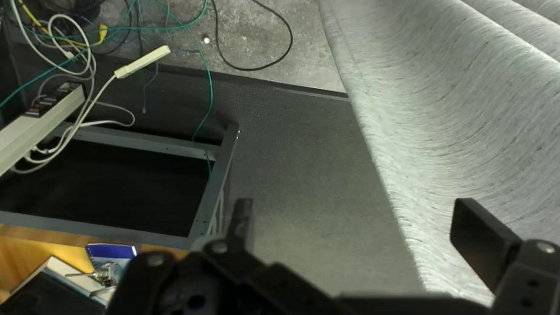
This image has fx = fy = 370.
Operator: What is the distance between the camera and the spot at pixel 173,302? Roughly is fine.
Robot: Around 0.11 meters.
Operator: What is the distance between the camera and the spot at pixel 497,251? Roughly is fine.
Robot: Around 0.13 meters.
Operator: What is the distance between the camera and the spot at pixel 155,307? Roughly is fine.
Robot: Around 0.09 meters.
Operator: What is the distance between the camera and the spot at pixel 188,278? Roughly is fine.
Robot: Around 0.11 meters.
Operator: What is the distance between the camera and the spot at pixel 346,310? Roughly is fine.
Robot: Around 0.08 meters.
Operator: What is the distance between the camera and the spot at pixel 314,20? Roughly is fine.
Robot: Around 1.31 meters.
